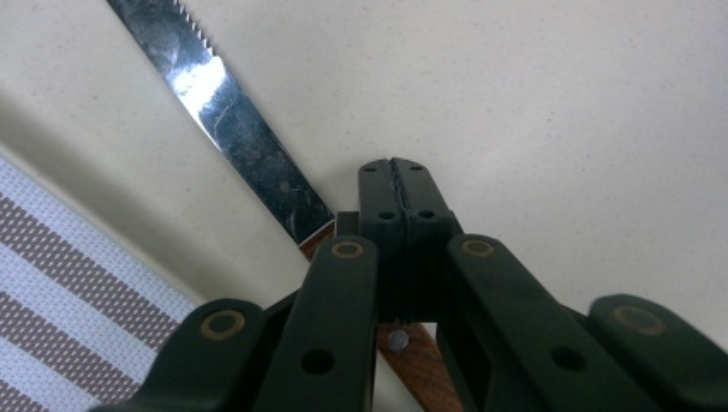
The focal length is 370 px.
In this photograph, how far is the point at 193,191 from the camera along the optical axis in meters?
0.10

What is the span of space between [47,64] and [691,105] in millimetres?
184

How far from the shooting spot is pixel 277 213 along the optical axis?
106 mm

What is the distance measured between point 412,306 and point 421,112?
5.5 cm

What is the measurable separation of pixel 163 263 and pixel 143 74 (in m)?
0.05

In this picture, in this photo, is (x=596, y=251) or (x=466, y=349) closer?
(x=466, y=349)

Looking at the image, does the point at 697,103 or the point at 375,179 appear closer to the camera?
the point at 375,179

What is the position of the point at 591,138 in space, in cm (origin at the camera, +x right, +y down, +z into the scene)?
(6.9, -2.1, 11.2)

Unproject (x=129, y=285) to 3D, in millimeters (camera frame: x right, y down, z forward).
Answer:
(-68, 23, 108)

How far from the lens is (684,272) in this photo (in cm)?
11.9

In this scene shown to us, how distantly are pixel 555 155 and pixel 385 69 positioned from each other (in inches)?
2.23

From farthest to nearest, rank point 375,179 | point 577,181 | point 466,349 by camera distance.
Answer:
point 577,181 > point 375,179 > point 466,349

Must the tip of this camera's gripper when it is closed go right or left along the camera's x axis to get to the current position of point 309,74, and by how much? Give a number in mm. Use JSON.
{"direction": "left", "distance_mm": 25}

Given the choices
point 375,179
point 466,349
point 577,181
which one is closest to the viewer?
point 466,349

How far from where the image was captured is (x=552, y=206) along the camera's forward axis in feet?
0.37

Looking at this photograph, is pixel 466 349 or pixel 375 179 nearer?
pixel 466 349

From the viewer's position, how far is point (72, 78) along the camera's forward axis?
9.8cm

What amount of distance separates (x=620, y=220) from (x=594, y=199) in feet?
0.04

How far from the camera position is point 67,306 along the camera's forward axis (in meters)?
0.11

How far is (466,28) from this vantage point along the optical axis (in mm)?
105

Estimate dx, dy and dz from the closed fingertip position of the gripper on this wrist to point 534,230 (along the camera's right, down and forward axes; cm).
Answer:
(4.2, 0.6, 0.1)

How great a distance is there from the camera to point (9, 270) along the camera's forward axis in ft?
0.34

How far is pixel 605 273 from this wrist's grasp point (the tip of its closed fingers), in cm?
6.9

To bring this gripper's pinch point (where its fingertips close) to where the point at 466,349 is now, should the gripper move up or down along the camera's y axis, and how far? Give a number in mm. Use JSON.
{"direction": "down", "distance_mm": 24}

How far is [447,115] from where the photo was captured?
107 millimetres

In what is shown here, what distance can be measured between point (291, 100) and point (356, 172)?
1.06 inches

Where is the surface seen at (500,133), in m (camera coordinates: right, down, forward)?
(0.040, -0.022, 0.109)
